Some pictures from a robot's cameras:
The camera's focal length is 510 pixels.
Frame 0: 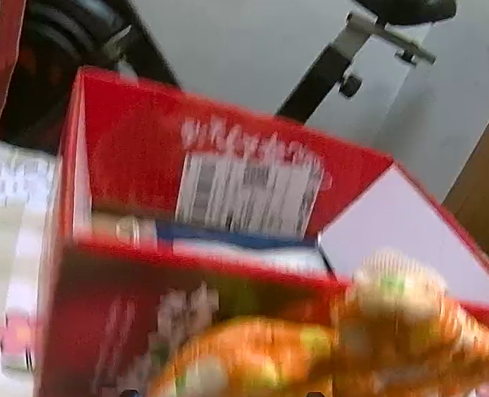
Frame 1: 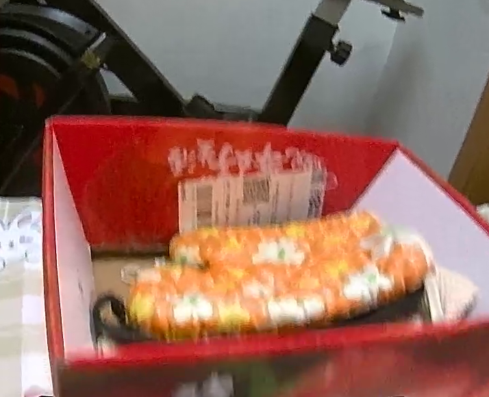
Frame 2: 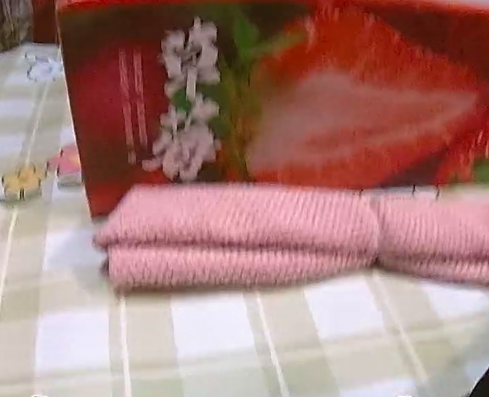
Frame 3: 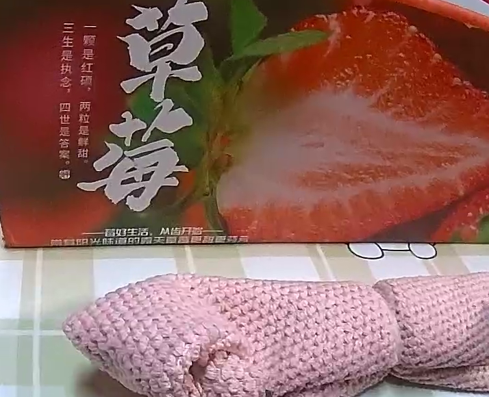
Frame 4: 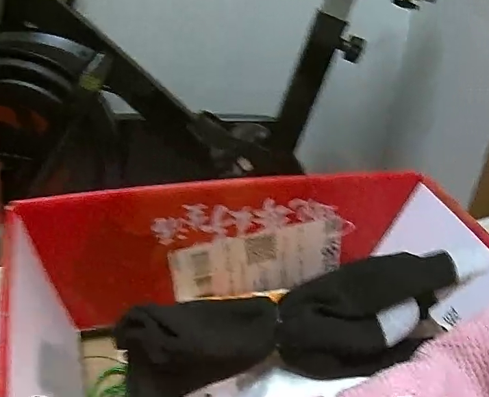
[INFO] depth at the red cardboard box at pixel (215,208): 35 cm
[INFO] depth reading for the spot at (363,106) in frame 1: 137 cm
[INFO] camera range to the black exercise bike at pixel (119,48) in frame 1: 101 cm
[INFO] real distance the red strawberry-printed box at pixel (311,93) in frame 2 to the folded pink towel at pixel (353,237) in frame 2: 8 cm
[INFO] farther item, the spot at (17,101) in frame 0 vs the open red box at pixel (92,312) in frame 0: The spot at (17,101) in frame 0
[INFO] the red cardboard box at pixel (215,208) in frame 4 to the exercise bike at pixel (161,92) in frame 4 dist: 69 cm
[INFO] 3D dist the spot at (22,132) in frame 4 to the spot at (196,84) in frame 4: 45 cm
